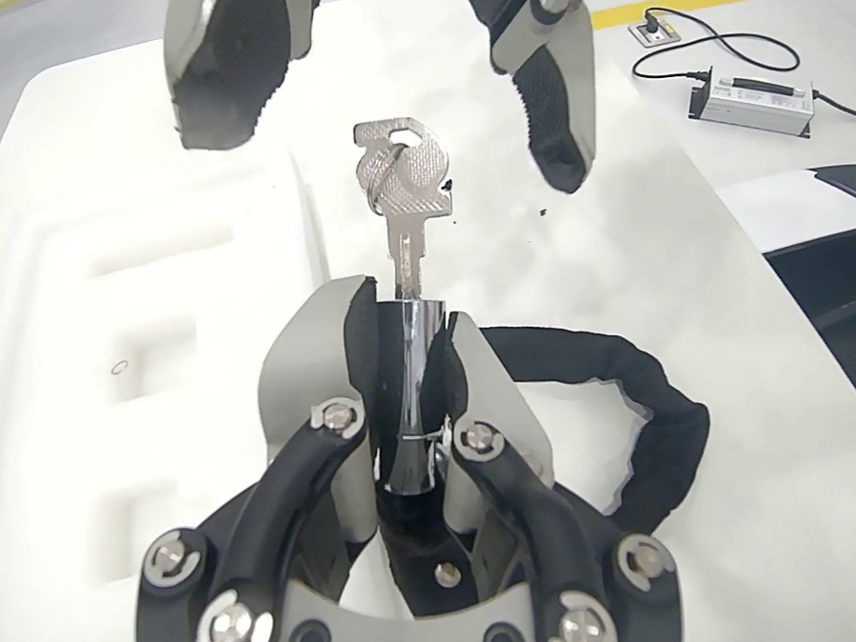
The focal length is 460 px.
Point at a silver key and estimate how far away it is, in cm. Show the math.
Location: (401, 179)
Endpoints: (398, 118), (415, 299)
Size in the image = √((415 − 398)² + (299 − 118)²) = 182 px
Physical size ≈ 4.5 cm
Depth = focal length × physical size ÷ size in the image = 460 × 4.5 ÷ 182 = 11.4 cm
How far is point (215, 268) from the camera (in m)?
0.283
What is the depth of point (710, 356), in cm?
25.7
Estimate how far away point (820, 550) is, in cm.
20.2
